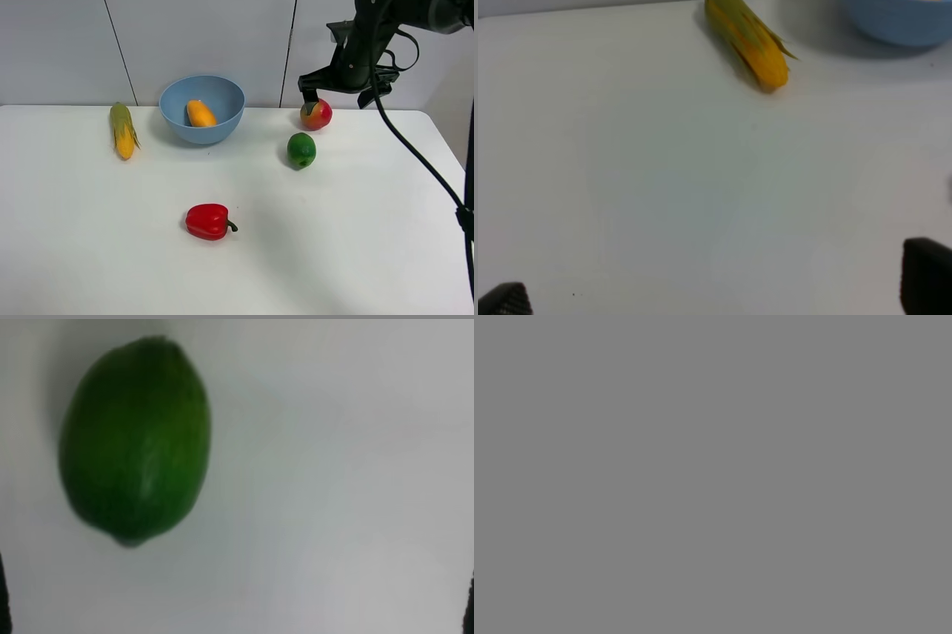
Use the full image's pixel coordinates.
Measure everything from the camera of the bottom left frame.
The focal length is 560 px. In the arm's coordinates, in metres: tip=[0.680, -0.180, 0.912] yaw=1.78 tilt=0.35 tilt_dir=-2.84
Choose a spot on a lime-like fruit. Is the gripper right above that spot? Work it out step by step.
Lime-like fruit: pixel (137, 440)
Spot straight below the gripper: (234, 501)
Offset right in the picture ≈ -0.036 m
Offset up in the picture ≈ 0.030 m
Picture right, in the arm's axes = (cos(yaw), sin(yaw)) = (cos(1.78), sin(1.78)) = (-0.208, 0.978)
Picture up, in the arm's axes = (-sin(yaw), cos(yaw)) = (-0.978, -0.208)
Move = offset right · picture right + offset up · picture up = -0.036 · (-0.208, 0.978) + 0.030 · (-0.978, -0.208) = (-0.022, -0.041) m
New position = tip + move = (0.680, -0.180) + (-0.022, -0.041) = (0.658, -0.221) m
Length of the move = √((-0.022)² + (-0.041)²) = 0.047 m
Lined up (within 0.02 m)? 0.047 ≥ 0.02, so no
